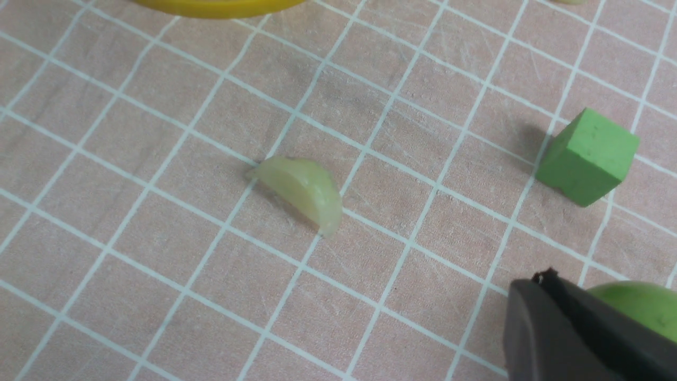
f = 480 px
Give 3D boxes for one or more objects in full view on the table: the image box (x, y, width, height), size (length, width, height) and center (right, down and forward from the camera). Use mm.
1. green cube: [536, 108, 103, 98], [40, 39, 39], [143, -18, 281] mm

